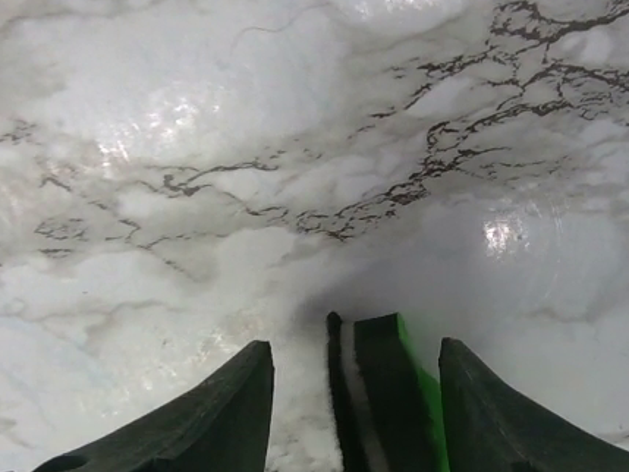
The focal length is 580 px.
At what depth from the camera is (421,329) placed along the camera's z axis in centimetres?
16.2

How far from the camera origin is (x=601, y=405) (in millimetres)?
161

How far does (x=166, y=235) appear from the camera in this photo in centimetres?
16.4

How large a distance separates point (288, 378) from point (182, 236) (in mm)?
52

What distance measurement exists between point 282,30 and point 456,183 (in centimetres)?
5.8

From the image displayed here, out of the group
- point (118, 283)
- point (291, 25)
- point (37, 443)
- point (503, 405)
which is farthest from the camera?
point (37, 443)

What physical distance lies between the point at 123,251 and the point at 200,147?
0.123 feet

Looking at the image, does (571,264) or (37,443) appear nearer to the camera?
(571,264)

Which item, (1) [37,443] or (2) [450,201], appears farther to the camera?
(1) [37,443]

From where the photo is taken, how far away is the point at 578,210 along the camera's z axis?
0.481 ft

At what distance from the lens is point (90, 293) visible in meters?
0.172

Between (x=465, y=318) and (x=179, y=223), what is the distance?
8.4 cm

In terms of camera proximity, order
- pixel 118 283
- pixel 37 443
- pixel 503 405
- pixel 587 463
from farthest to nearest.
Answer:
pixel 37 443
pixel 118 283
pixel 503 405
pixel 587 463

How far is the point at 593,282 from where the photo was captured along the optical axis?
15.1 cm

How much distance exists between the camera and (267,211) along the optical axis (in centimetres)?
15.8

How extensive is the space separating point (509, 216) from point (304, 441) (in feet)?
0.306

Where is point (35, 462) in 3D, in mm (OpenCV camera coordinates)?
(-90, 74, 192)

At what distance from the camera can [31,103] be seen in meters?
0.158

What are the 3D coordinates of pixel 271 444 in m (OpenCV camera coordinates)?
(-0.013, 0.066, 0.179)

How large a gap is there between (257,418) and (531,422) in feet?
0.198

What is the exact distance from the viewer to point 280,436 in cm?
17.8

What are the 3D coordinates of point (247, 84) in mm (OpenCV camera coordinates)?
(-16, -38, 149)
